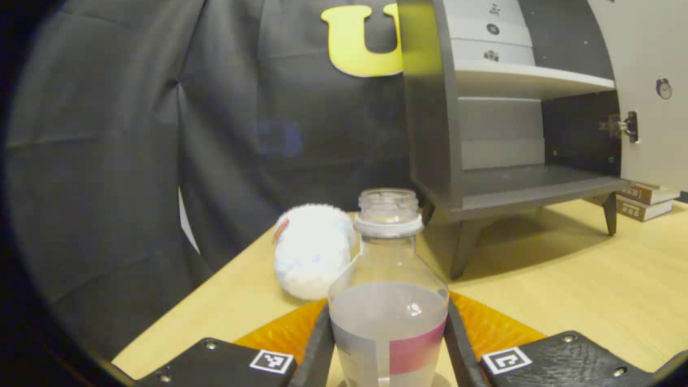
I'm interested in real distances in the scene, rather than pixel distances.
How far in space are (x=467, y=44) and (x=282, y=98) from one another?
22.57 inches

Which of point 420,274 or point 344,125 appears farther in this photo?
point 344,125

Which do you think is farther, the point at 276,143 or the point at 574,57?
the point at 276,143

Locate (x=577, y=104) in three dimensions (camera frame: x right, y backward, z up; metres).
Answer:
(0.517, -0.368, 0.219)

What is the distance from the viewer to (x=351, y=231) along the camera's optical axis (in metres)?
0.437

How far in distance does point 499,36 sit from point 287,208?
0.881 metres

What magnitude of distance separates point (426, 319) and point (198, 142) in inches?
34.81

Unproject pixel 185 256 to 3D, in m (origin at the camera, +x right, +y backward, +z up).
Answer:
(-0.551, -0.749, -0.254)

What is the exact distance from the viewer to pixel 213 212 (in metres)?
0.809

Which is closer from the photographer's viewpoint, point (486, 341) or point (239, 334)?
point (486, 341)

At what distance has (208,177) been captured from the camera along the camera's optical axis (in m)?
0.776

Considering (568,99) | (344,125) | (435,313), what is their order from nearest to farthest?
(435,313) → (568,99) → (344,125)

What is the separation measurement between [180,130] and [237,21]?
1.631 feet

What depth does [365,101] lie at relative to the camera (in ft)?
2.354

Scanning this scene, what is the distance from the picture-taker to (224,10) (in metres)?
0.687

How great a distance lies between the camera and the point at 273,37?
0.711m

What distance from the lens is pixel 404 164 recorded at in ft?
2.470

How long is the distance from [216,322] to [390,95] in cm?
74.7

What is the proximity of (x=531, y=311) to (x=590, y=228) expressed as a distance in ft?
1.152

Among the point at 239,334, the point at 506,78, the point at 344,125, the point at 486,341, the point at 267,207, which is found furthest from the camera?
the point at 267,207

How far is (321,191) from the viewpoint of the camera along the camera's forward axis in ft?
2.646

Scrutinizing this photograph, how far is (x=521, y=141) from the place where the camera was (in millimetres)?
537

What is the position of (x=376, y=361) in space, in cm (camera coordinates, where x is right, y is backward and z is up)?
(1.1, -10.1, -9.4)
